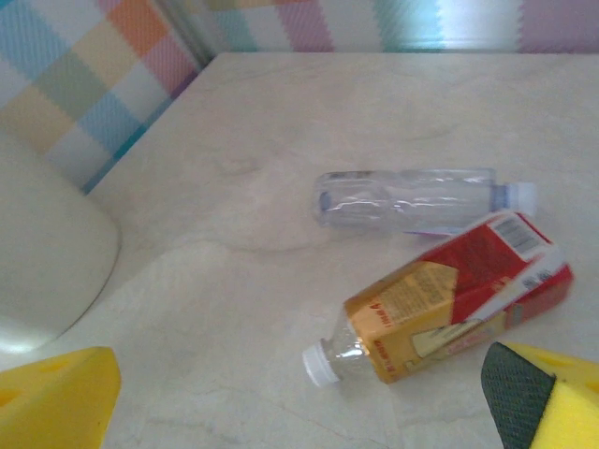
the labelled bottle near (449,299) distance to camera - 23.1 cm.
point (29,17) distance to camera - 57.0 cm.
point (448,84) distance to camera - 43.0 cm.
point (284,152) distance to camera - 48.5 cm.
